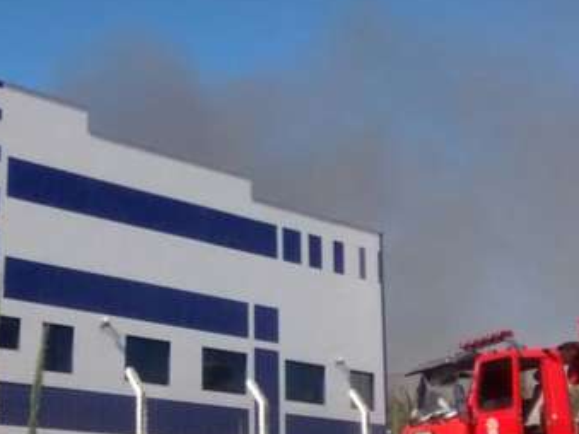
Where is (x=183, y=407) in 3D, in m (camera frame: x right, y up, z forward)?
(-3.29, -5.95, 34.49)

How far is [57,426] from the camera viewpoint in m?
30.6

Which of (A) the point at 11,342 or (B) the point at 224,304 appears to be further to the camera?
(B) the point at 224,304

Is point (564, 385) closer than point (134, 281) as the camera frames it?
Yes

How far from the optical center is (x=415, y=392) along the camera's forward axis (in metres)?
17.5

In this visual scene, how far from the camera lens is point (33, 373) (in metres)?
30.4

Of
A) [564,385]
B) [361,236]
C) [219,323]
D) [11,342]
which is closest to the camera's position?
[564,385]

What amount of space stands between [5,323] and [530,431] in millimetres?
18084

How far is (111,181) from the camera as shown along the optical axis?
34349 millimetres

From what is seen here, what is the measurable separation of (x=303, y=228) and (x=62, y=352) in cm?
1238

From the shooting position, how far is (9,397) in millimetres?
29594

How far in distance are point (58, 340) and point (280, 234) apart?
36.2 ft

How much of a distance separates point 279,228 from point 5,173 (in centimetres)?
1190

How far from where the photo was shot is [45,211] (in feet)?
105

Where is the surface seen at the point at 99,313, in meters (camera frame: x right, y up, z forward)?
(-5.63, -2.87, 32.79)

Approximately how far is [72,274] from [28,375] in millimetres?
3499

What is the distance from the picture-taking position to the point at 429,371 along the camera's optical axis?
1701cm

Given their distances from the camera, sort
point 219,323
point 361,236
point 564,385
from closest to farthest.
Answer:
point 564,385 < point 219,323 < point 361,236

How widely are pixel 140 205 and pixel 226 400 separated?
697 cm

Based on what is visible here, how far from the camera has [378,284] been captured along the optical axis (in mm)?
43523

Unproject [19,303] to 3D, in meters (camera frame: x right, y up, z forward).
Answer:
(-7.53, -2.40, 30.56)

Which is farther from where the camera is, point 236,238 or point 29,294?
point 236,238

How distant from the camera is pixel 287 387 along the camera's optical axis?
38.8 meters
